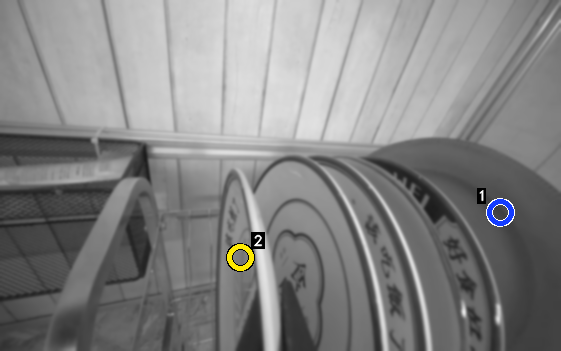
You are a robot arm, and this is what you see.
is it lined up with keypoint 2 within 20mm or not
Nope

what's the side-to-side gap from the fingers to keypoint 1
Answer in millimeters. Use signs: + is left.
-171

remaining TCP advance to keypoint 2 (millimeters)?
60

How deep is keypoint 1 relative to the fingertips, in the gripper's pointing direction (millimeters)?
58

